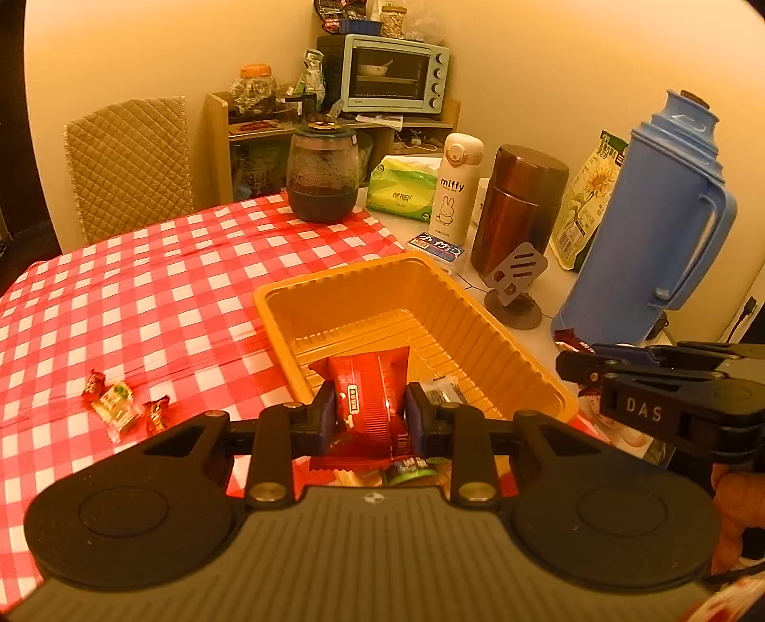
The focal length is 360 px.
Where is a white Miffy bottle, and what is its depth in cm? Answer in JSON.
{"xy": [463, 152], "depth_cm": 48.5}
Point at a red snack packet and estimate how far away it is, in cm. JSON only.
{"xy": [370, 381], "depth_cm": 14.3}
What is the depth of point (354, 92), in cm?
110.2
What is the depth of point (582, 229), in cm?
54.7
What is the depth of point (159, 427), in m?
0.273
